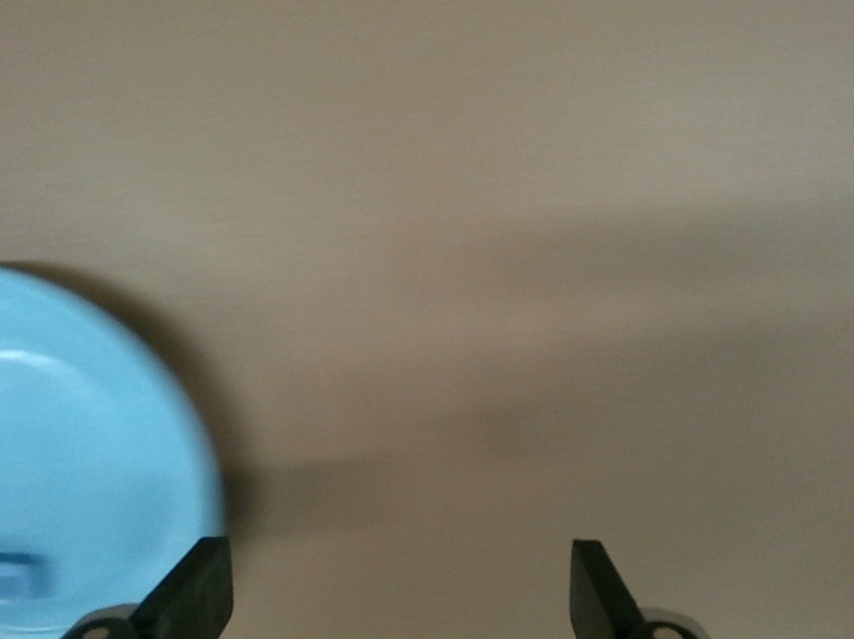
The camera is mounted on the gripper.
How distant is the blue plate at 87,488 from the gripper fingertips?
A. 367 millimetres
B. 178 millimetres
B. 178 millimetres

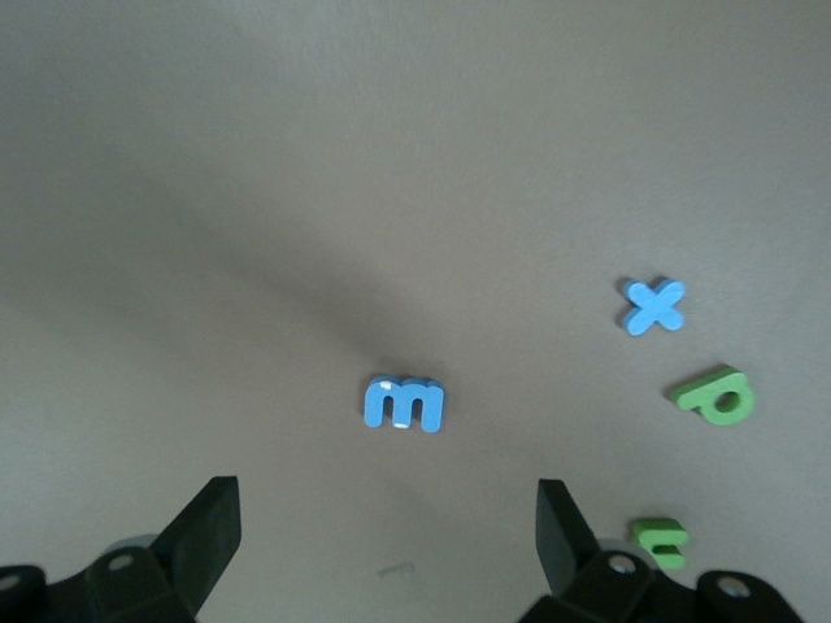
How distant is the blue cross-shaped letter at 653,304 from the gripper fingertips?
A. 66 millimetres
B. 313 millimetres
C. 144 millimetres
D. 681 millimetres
C. 144 millimetres

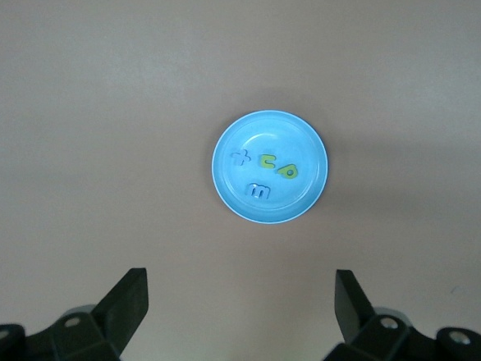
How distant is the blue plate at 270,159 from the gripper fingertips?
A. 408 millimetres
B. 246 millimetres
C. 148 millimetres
A. 408 millimetres

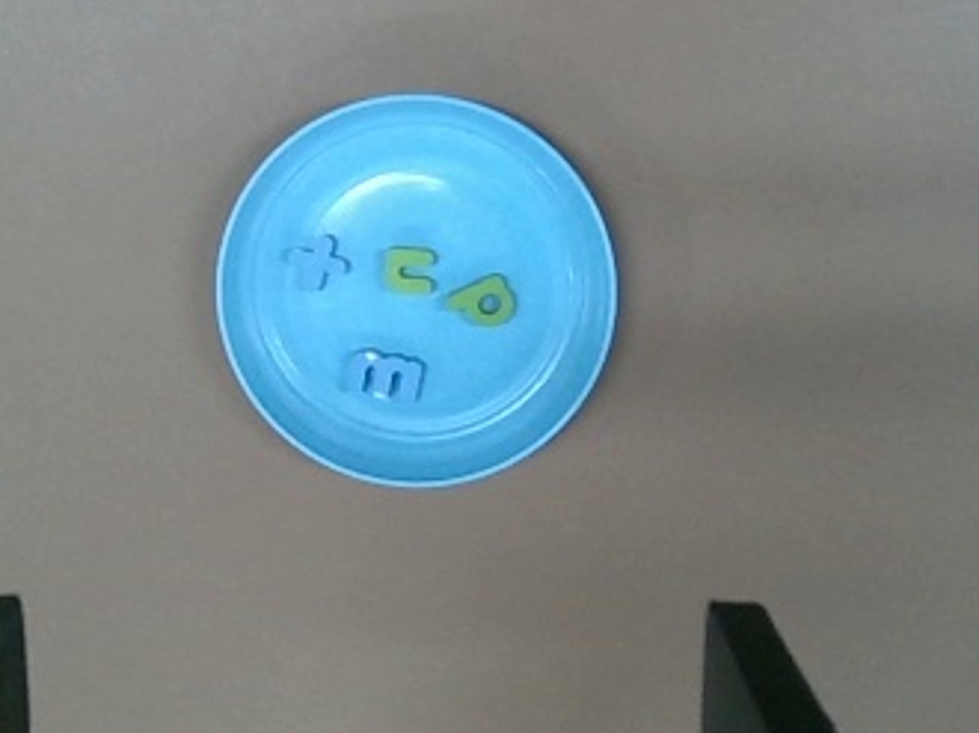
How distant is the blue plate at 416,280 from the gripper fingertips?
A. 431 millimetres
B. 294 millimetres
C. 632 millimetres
A. 431 millimetres

